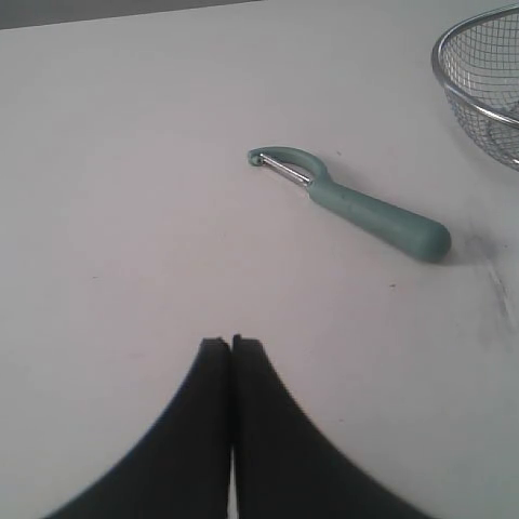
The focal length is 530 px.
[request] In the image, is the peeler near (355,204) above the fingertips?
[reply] yes
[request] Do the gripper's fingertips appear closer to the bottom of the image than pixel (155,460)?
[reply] no
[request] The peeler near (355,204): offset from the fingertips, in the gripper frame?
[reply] right by 0.080m, down by 0.026m, forward by 0.215m
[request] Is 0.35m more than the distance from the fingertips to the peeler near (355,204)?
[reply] yes
